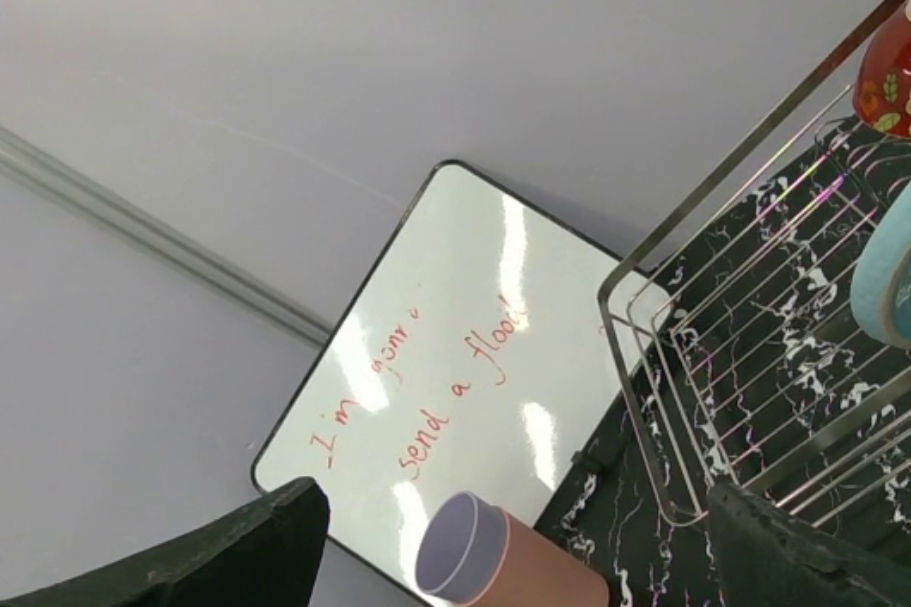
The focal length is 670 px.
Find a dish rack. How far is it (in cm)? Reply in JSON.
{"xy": [760, 387], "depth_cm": 57.2}
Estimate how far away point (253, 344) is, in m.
0.828
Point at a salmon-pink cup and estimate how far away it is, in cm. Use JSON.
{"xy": [485, 563], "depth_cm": 51.3}
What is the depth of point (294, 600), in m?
0.129
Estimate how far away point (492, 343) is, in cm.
70.6
